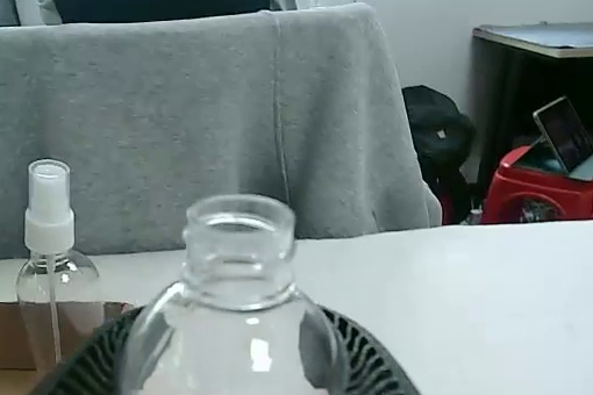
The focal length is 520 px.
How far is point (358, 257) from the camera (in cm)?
47.6
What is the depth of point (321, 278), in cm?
44.5
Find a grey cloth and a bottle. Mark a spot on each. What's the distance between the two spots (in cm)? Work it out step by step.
Grey cloth: pixel (279, 105), depth ≈ 44.8 cm
Bottle: pixel (59, 295), depth ≈ 26.5 cm
Gap in the image plane ≈ 18.8 cm
Depth gap = 44.8 − 26.5 = 18.3 cm
Straight-line distance = √(gap in the image plane² + depth gap²) = √(18.8² + 18.3²) = 26.2 cm
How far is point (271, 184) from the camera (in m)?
0.486
